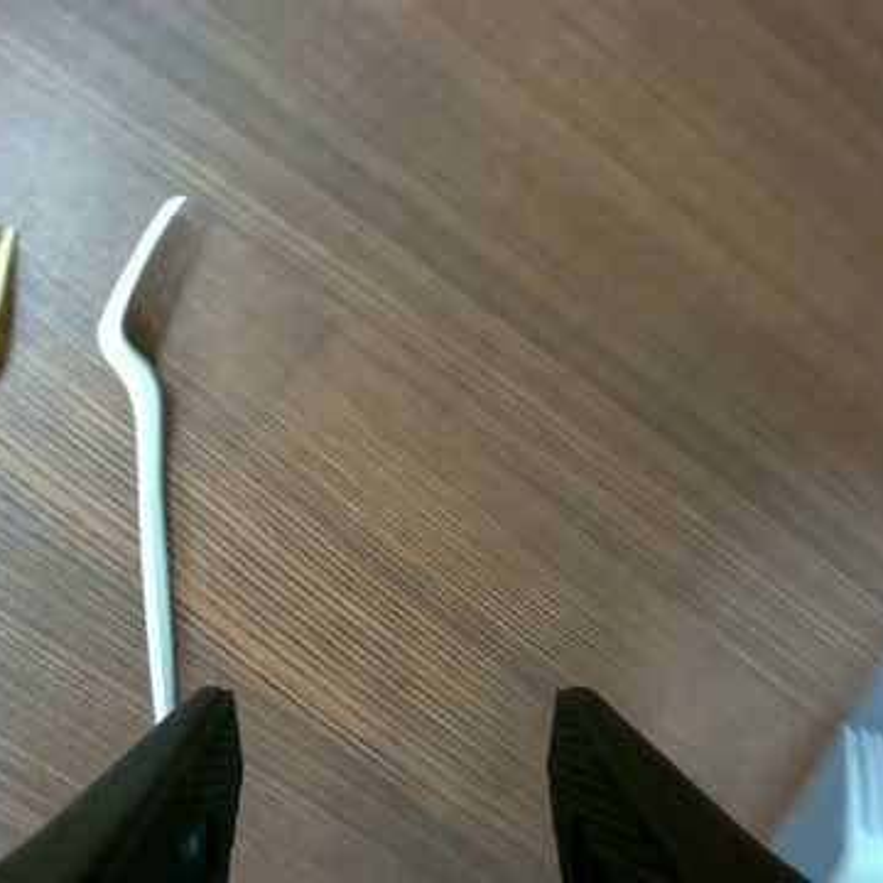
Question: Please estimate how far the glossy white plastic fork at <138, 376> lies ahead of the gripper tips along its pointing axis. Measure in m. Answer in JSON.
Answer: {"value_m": 0.150}

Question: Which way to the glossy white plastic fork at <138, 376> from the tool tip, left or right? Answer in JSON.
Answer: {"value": "left"}

